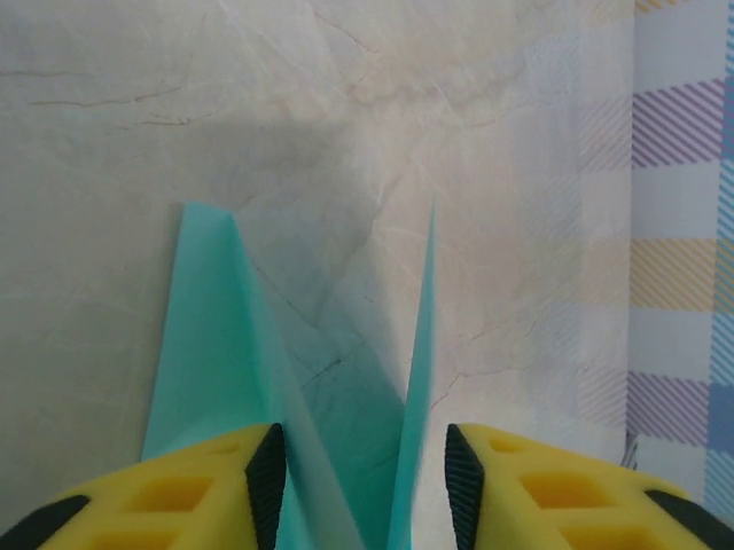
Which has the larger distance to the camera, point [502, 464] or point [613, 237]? point [613, 237]
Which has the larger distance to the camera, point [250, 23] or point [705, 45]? point [705, 45]
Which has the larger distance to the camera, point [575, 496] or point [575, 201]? point [575, 201]
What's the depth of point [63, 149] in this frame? 8.1 cm
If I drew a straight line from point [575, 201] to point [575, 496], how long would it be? 30.3 cm
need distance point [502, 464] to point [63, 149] 9.4 cm
